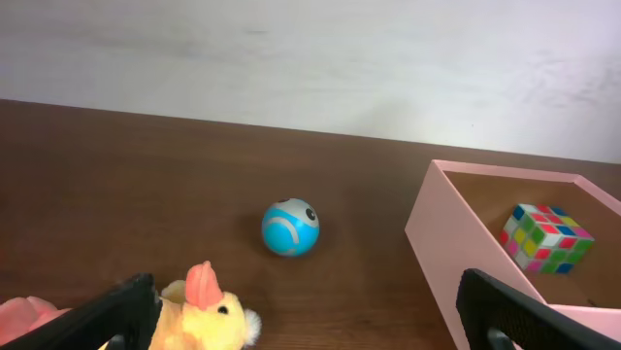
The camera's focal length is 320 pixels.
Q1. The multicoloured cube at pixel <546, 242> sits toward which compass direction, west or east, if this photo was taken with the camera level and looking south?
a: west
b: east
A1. a: west

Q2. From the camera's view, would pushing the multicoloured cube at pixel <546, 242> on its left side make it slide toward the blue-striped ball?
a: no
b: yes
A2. a: no

